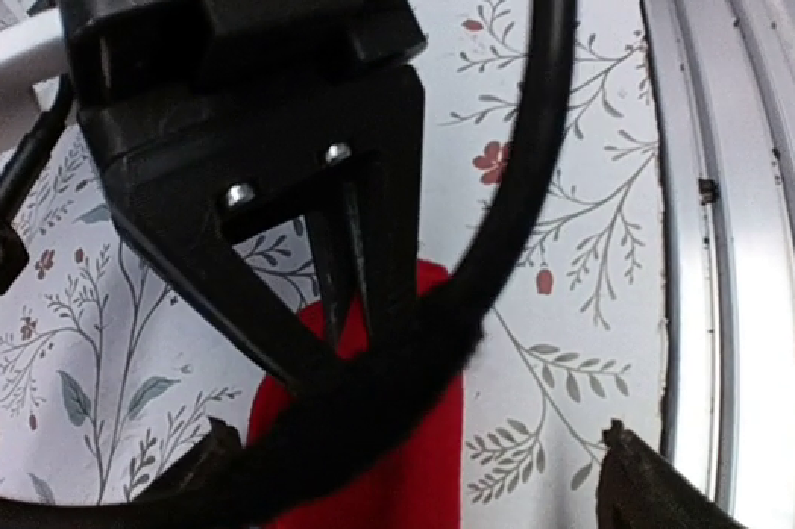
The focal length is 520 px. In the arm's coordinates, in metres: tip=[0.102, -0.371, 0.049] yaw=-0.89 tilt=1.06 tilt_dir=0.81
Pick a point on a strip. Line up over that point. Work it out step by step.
Strip: at (386, 516)
Spot straight below the gripper: (439, 467)
Gap right in the picture ≈ -0.012 m
Gap up in the picture ≈ -0.012 m
Picture right, in the arm's axes = (cos(yaw), sin(yaw)) = (cos(-0.89), sin(-0.89)) = (0.629, -0.777)
Picture up, in the arm's axes = (-sin(yaw), cos(yaw)) = (0.777, 0.629)
Move = gap right * picture right + gap up * picture up = -0.012 * (0.629, -0.777) + (-0.012) * (0.777, 0.629) = (-0.017, 0.002) m
Goal = tip + move = (0.102, -0.371) + (-0.017, 0.002) = (0.085, -0.369) m
Distance to move = sqrt((-0.017)^2 + 0.002^2) = 0.017 m
Lined up already (within 0.02 m)? 0.017 < 0.02, so yes
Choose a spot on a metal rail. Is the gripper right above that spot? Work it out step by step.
Metal rail: at (757, 223)
Spot straight below the gripper: (439, 467)
Gap right in the picture ≈ 0.103 m
Gap up in the picture ≈ 0.065 m
Picture right, in the arm's axes = (cos(yaw), sin(yaw)) = (cos(-0.89), sin(-0.89)) = (0.629, -0.777)
Picture up, in the arm's axes = (-sin(yaw), cos(yaw)) = (0.777, 0.629)
Move = gap right * picture right + gap up * picture up = 0.103 * (0.629, -0.777) + 0.065 * (0.777, 0.629) = (0.115, -0.039) m
Goal = tip + move = (0.102, -0.371) + (0.115, -0.039) = (0.217, -0.410) m
Distance to move = sqrt(0.115^2 + (-0.039)^2) = 0.121 m
Lined up (within 0.02 m)? 0.121 >= 0.02, so no
